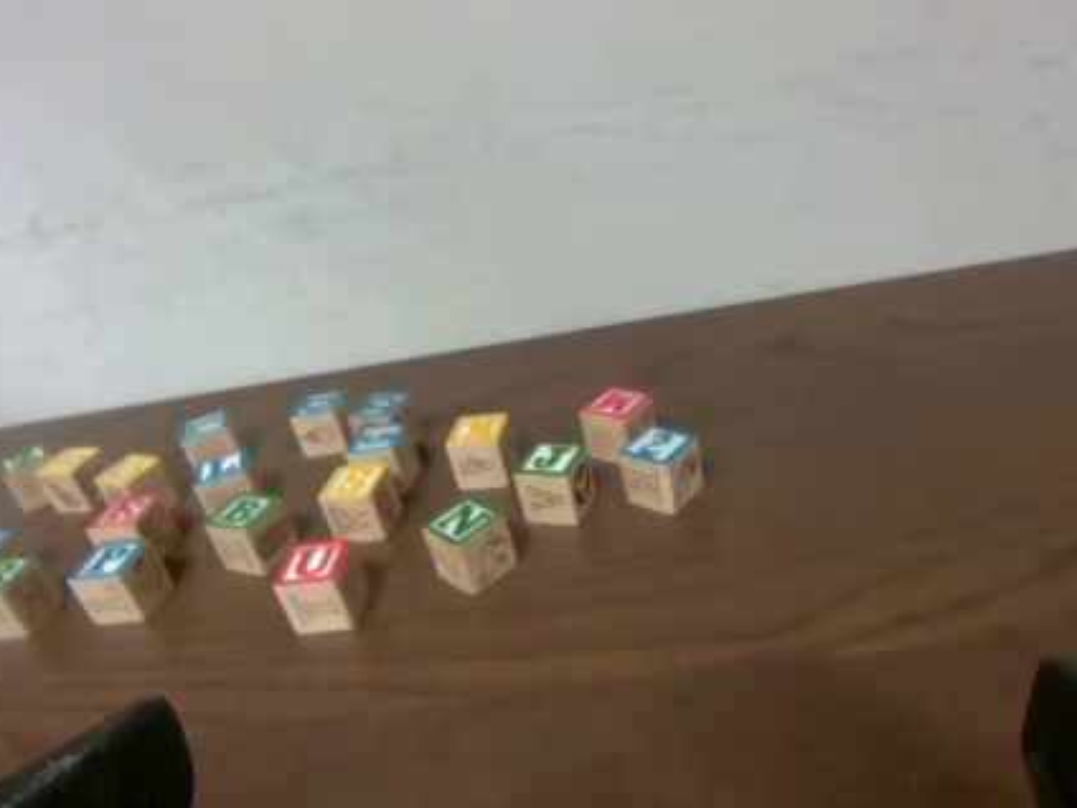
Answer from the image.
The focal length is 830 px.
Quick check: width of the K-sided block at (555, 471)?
It measures about 3.8 centimeters.
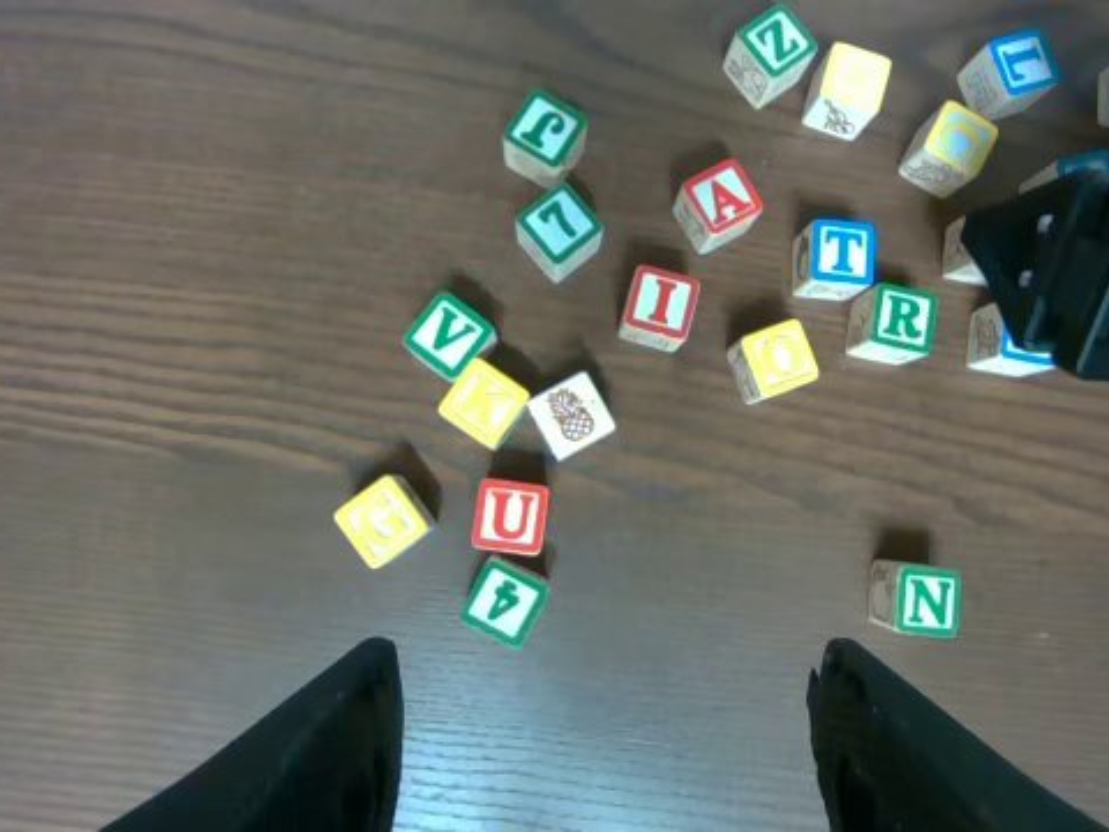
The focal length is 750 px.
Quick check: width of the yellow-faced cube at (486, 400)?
It measures about 3.2 centimeters.
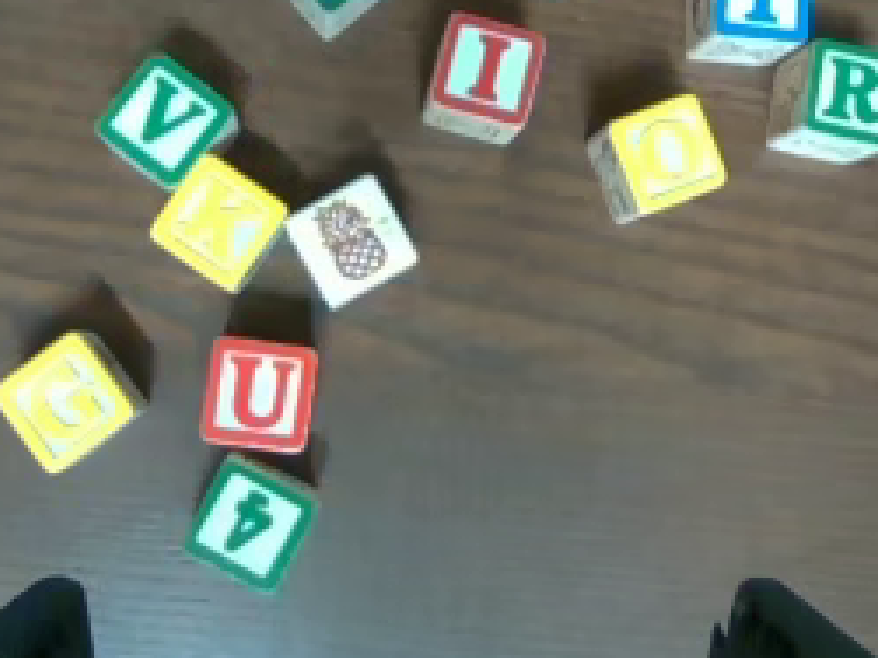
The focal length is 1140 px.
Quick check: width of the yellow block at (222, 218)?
It measures about 3.2 centimeters.
